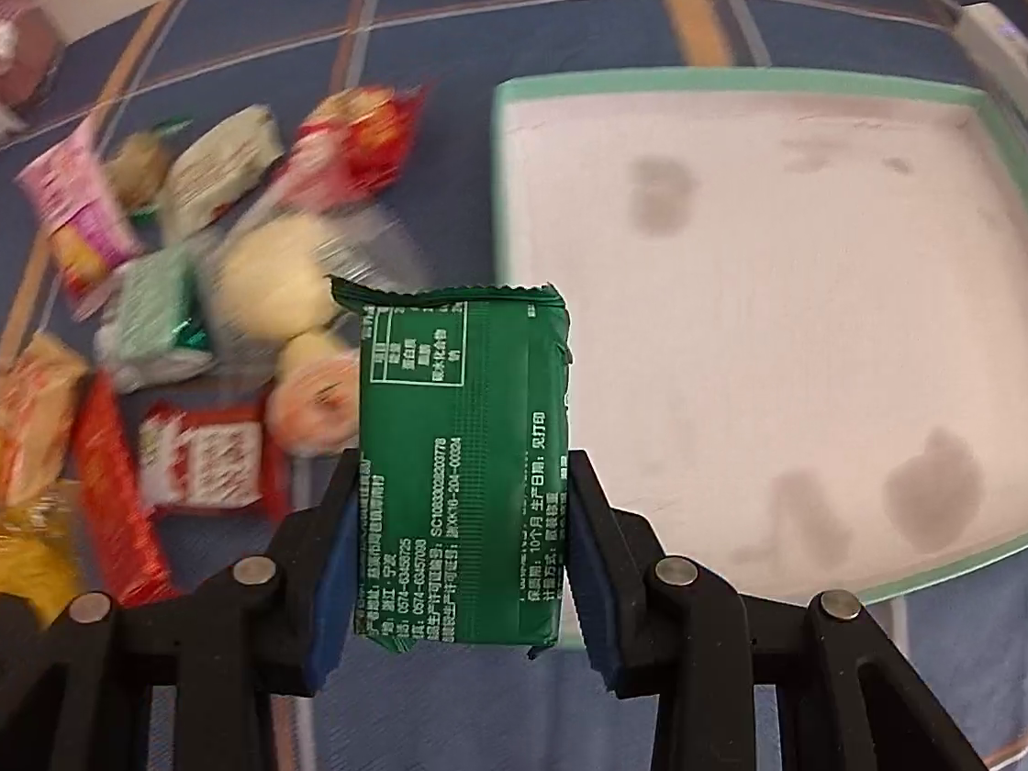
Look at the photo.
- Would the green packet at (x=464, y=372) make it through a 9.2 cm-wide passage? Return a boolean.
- True
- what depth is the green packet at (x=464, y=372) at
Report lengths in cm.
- 10.2 cm.
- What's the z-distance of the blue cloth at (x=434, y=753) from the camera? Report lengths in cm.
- 15.9 cm.
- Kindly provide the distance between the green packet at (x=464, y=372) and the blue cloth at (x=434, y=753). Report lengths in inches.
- 6.2 in.
